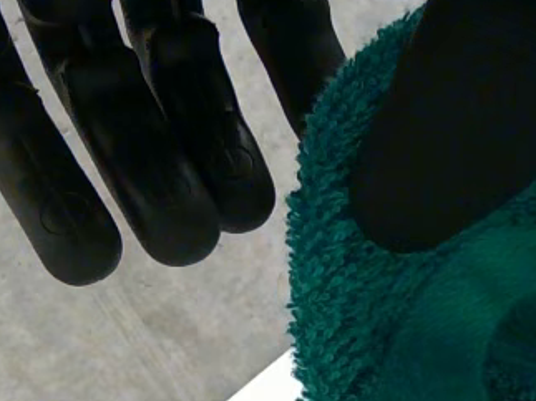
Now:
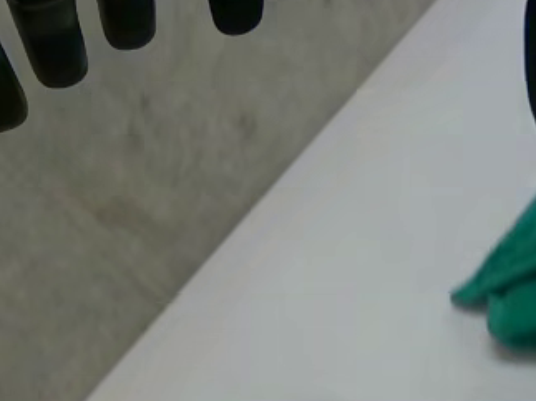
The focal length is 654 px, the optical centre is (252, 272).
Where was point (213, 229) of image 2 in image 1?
[259, 352]
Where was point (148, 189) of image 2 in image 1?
[201, 301]
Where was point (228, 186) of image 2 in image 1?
[282, 310]
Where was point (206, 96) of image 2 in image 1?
[276, 218]
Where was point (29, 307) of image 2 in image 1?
out of view
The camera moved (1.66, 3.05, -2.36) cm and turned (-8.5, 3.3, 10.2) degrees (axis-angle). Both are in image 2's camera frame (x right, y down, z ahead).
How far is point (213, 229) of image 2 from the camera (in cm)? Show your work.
Match in image 1: (259, 352)
Lens distortion: small
Corrected for the turn = (259, 352) rotated by (8.5, -3.3, -10.2) degrees = (227, 256)
Shift in y = 256 - 229 = 27 px
Pixels from centre = 256 - 272 = -16 px
Depth = (focal length * move down - pixels from centre * move ahead) / shift = (654 * 3.05 - (-16) * (-2.36)) / 27 = (1994.7 - 37.76) / 27 = 1956.94 / 27 = 72.5 cm
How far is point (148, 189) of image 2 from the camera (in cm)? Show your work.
Match in image 1: (201, 301)
Lens distortion: small
Corrected for the turn = (201, 301) rotated by (8.5, -3.3, -10.2) degrees = (160, 216)
Shift in y = 216 - 189 = 27 px
Pixels from centre = 216 - 272 = -56 px
Depth = (focal length * move down - pixels from centre * move ahead) / shift = (654 * 3.05 - (-56) * (-2.36)) / 27 = (1994.7 - 132.16) / 27 = 1862.54 / 27 = 69.0 cm
